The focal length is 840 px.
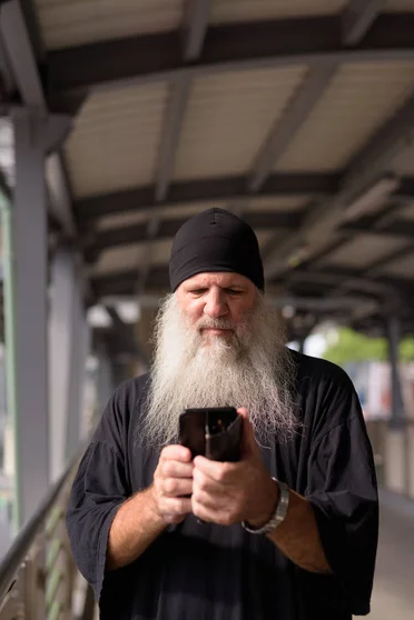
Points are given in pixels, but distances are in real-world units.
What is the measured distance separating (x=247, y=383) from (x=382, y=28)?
179 inches

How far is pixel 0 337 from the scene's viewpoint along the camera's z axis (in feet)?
47.3

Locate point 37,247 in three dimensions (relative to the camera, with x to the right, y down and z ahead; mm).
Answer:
(-1201, -445, 5973)

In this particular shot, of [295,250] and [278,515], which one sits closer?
[278,515]

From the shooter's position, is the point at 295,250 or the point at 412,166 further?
the point at 295,250

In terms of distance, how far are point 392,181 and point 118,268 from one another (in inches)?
293

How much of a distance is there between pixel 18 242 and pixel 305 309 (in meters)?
15.0

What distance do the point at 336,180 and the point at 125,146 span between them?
296 cm

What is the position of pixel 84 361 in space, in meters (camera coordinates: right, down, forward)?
(-2.23, 0.94, 15.34)

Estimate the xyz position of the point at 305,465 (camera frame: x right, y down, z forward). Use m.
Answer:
(0.19, 0.31, 1.67)

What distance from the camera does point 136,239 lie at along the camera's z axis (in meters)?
11.5

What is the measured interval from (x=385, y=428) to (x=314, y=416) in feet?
39.5

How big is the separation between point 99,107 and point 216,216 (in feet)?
16.7

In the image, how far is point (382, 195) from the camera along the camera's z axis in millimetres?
9359

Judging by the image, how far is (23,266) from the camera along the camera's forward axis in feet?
19.8

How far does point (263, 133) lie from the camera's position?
8.07m

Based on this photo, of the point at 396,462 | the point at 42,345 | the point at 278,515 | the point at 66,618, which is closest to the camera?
the point at 278,515

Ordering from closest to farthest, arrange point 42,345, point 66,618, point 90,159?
point 66,618
point 42,345
point 90,159

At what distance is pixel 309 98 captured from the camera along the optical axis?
6.64 m

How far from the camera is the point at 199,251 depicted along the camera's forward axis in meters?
1.71

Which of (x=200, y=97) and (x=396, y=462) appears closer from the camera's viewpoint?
(x=200, y=97)

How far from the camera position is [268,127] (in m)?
7.86

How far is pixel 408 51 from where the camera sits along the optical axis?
5636 mm
